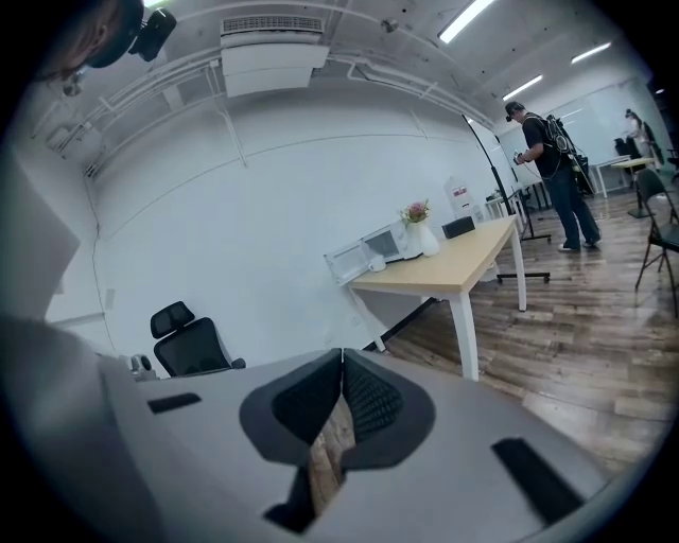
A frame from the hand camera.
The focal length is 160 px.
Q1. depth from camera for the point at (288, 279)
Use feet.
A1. ~4.2 ft

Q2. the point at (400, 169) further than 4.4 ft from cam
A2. Yes

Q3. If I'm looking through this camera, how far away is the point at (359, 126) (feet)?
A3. ~5.3 ft

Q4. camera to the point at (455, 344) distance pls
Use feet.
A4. ~3.5 ft

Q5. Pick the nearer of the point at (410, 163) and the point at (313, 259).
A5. The point at (313, 259)

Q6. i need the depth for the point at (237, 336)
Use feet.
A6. ~3.6 ft

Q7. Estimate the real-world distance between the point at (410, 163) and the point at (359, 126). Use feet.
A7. ~2.7 ft

